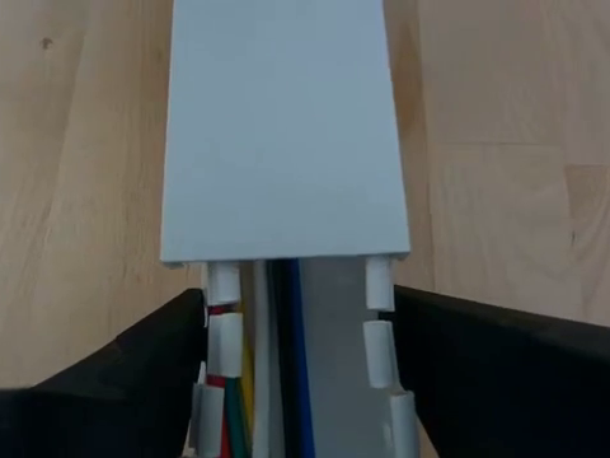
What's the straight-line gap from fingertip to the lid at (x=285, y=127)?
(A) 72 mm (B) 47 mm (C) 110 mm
B
